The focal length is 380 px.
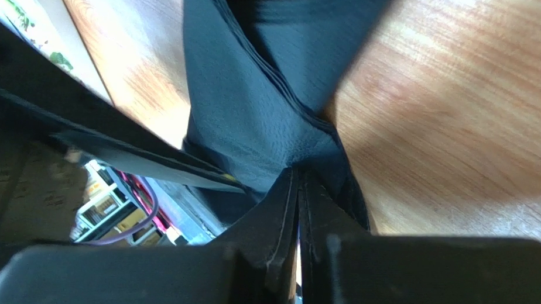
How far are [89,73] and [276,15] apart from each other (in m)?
0.329

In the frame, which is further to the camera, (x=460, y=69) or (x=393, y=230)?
(x=393, y=230)

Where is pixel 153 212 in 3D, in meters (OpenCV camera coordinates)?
(-0.257, 0.133, 0.863)

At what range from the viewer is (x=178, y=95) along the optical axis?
0.708 feet

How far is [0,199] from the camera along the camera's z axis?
0.144 m

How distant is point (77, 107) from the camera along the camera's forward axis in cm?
14.4

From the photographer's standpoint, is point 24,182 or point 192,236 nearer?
point 24,182

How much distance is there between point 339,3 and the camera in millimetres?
77

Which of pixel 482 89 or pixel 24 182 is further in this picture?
pixel 24 182

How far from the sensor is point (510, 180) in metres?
0.076

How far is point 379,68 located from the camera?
0.272 ft

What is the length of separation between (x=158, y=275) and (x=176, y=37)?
14.4cm

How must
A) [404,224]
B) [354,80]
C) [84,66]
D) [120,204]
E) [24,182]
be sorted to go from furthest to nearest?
[120,204] → [84,66] → [24,182] → [404,224] → [354,80]

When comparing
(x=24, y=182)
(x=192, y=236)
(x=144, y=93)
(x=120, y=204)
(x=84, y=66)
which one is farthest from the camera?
(x=120, y=204)

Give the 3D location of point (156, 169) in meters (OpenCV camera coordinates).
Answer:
(-0.051, 0.008, 0.175)

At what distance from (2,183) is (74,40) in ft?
0.698

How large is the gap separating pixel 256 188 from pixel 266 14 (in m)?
0.104

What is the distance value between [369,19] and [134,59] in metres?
0.193

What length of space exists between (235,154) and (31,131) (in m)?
0.080

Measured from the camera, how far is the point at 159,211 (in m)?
0.886

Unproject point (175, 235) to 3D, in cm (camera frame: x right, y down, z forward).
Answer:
(-23.6, 21.0, 98.0)

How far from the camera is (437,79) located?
0.073m

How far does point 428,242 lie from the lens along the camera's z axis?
3.3 cm
